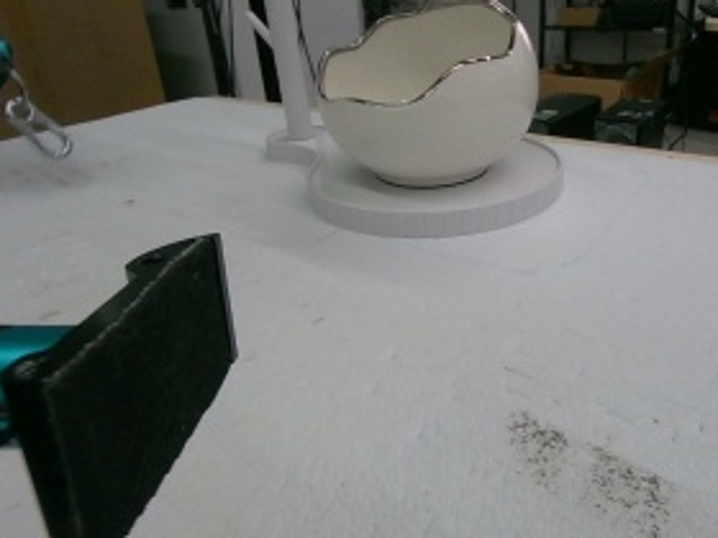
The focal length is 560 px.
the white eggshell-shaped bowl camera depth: 11in.
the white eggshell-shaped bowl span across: 5in.
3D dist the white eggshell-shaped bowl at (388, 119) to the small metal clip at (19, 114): 13in.
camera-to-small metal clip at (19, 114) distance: 17in.
